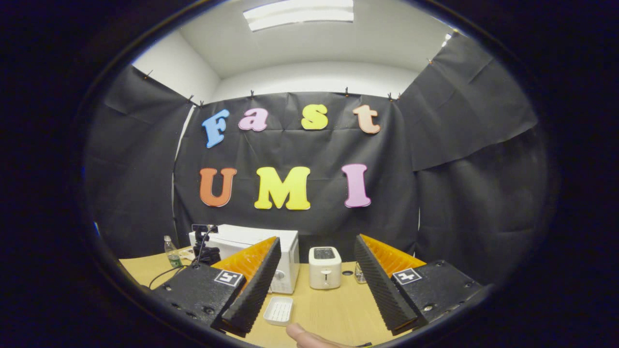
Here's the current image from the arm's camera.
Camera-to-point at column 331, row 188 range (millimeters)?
964 millimetres
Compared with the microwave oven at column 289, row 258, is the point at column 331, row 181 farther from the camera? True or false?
true
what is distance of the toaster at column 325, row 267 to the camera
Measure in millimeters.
500 millimetres
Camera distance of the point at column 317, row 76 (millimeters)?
1445 millimetres
